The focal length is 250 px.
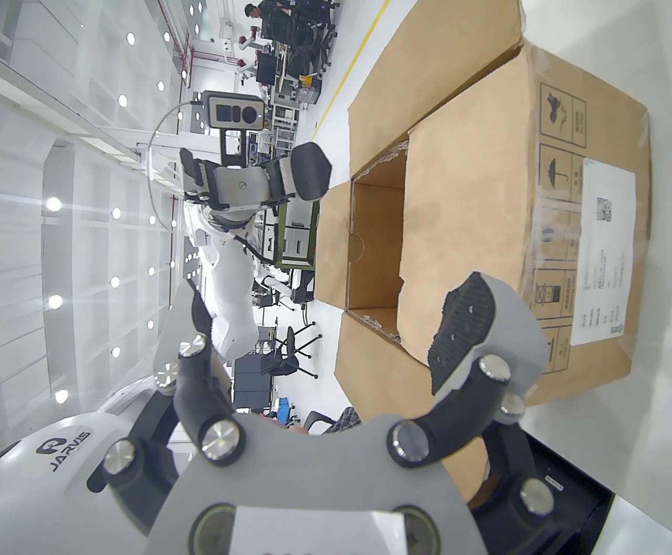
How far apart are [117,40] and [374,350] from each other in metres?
6.341

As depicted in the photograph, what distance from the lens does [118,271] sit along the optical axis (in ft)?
15.027

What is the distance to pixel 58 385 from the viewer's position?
3336 millimetres

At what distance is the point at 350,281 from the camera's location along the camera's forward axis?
1.577ft

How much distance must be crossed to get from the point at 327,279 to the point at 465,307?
455mm

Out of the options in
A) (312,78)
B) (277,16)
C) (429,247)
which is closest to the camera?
(429,247)

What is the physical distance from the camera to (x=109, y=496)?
283 millimetres

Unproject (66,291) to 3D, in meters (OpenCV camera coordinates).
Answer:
(-3.956, 0.325, 3.526)

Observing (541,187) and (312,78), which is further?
(312,78)

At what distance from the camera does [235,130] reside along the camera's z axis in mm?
280

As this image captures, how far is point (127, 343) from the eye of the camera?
4.763 m

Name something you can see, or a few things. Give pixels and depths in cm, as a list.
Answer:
- box (472, 183): 18.3 cm

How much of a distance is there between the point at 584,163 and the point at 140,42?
6.928 meters

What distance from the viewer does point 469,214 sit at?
0.186 meters

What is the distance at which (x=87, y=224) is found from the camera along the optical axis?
3876 millimetres

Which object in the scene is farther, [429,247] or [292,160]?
[292,160]

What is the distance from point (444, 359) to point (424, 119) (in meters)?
0.236

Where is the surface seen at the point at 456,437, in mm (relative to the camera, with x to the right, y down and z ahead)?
(31, 40, 58)
